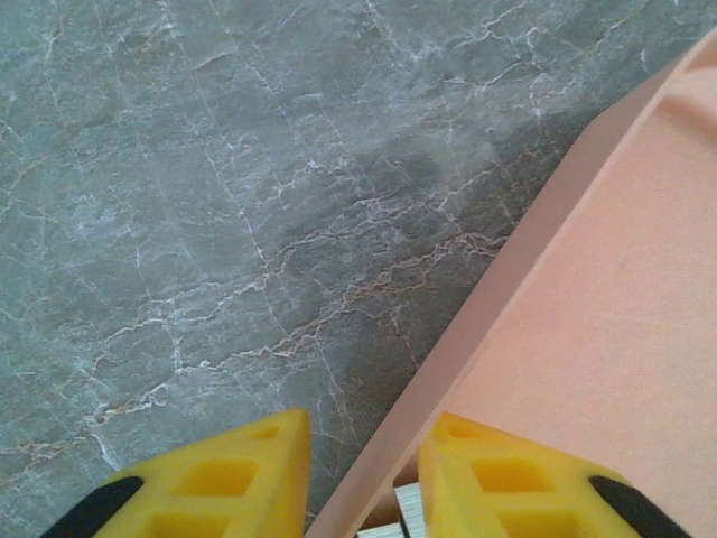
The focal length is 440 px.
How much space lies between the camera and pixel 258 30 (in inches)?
4.21

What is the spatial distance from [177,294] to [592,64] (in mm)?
121

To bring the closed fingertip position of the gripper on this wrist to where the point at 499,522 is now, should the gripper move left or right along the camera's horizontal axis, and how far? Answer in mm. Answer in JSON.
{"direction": "right", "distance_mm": 17}

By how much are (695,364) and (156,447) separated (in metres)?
0.15

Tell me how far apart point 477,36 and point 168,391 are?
124mm

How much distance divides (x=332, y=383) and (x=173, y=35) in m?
0.10

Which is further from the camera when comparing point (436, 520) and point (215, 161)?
point (215, 161)

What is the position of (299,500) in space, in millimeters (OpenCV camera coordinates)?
(-12, 45, 83)

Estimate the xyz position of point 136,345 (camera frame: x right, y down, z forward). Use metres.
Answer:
(-0.063, 0.022, 0.120)

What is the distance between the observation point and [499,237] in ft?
0.37

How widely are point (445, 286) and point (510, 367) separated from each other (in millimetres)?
26

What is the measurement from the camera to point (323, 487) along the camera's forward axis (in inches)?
4.93

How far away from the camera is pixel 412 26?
0.11m

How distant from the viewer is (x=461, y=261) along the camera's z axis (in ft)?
0.38

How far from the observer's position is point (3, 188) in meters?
0.12

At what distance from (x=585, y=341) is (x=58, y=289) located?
0.14 meters

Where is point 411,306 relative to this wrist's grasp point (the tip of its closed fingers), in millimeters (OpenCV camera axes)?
(13, -24, 23)

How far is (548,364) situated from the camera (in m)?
0.11

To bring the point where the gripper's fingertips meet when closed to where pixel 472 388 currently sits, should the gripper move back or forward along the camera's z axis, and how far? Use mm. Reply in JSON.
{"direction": "forward", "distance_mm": 22}

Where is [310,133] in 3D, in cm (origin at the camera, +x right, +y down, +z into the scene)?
(-1.3, -3.3, 11.0)

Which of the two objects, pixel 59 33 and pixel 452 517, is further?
pixel 59 33

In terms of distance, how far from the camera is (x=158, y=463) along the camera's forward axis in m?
0.07

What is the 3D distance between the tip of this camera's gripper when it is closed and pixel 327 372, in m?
0.03

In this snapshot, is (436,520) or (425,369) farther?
(425,369)

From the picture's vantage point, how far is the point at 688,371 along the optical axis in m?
0.11
